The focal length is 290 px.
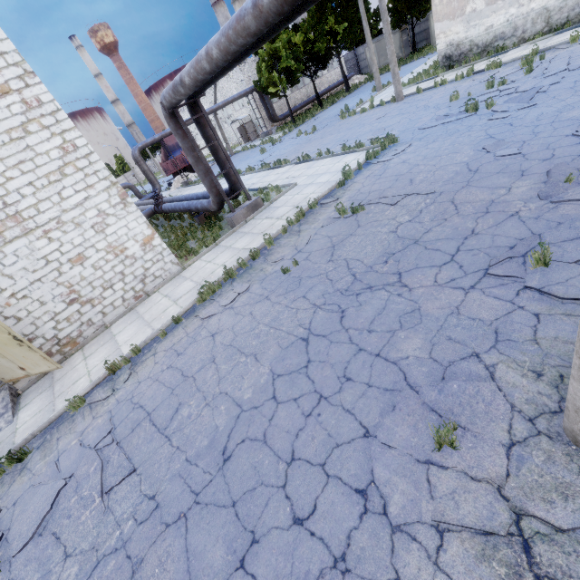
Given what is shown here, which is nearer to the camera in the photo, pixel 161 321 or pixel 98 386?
pixel 98 386

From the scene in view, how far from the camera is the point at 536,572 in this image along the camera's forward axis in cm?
237

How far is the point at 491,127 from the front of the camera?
31.6 ft

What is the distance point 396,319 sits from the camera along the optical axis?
5023 millimetres

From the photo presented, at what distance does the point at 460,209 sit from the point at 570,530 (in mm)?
6020

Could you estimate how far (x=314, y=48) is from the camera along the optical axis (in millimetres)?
29859

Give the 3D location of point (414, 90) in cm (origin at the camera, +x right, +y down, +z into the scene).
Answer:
(856, -1373, 1992)

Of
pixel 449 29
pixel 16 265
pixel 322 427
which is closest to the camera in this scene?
pixel 322 427

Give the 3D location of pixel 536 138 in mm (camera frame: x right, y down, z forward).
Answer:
(6655, -4106, 7844)

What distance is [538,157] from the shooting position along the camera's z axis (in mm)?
7070

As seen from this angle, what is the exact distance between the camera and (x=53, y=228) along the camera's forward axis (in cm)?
907

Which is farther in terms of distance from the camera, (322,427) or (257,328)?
(257,328)

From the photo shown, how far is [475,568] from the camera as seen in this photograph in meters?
2.52

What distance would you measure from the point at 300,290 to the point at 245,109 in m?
39.0

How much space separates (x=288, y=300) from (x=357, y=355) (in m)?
2.49

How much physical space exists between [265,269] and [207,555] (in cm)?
635

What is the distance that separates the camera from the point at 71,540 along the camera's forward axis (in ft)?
14.3

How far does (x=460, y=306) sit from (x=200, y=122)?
11466 mm

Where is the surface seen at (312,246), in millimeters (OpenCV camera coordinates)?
(648, -1282, 8461)

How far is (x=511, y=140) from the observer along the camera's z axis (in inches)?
327

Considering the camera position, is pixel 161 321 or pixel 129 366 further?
pixel 161 321

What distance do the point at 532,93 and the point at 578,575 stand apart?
1344 centimetres

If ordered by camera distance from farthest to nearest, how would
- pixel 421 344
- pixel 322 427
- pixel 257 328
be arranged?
pixel 257 328, pixel 421 344, pixel 322 427
